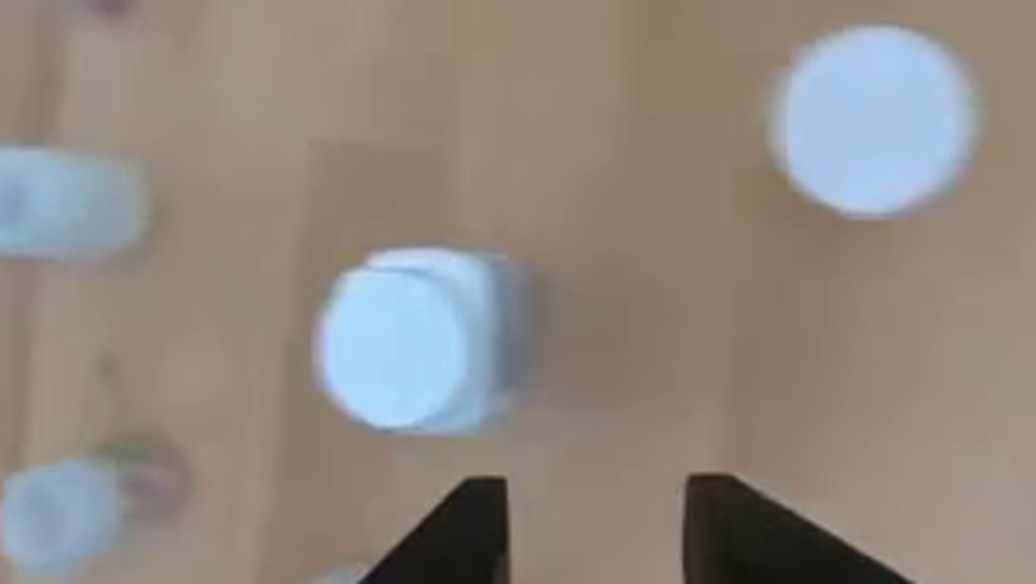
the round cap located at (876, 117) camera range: 27 cm
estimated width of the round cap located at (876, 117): 5 cm
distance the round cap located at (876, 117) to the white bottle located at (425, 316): 12 cm
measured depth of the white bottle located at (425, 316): 28 cm
